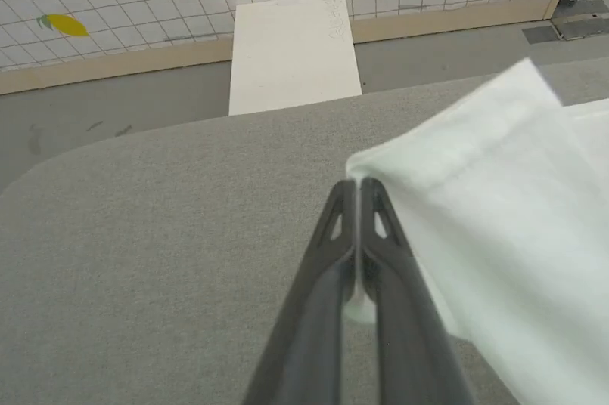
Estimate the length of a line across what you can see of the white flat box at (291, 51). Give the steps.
Real size ≈ 22.0 cm
Edges: (231, 61), (352, 42)
Size in the image = √((352 - 231)² + (61 - 42)²) = 122 px
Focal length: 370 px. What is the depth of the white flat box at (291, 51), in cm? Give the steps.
Distance from the camera = focal length × real size / size in the image = 370 × 22.0 / 122 = 66.7 cm
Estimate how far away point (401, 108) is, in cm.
32.2
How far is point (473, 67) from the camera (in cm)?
82.2
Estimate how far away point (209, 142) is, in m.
0.321
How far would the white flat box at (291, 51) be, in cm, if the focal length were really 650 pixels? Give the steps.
Distance from the camera = focal length × real size / size in the image = 650 × 22.0 / 122 = 117.2 cm
